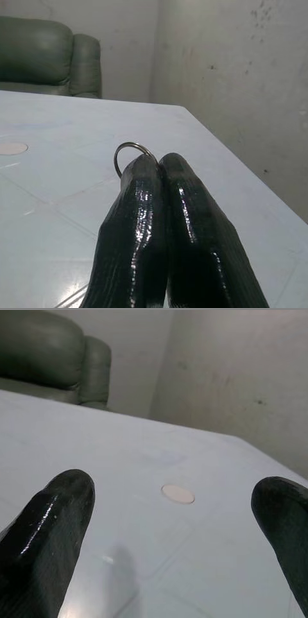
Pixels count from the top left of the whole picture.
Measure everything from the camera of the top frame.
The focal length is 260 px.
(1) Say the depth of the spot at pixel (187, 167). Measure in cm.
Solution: 8.9 centimeters
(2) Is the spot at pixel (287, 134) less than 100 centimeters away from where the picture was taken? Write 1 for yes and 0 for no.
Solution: 1
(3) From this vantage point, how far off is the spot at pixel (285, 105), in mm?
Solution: 565 millimeters
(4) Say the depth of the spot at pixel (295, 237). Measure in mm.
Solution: 307 millimeters
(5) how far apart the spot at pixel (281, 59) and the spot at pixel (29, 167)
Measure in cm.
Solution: 54.7 centimeters
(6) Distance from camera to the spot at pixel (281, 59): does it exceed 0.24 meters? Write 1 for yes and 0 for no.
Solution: 1
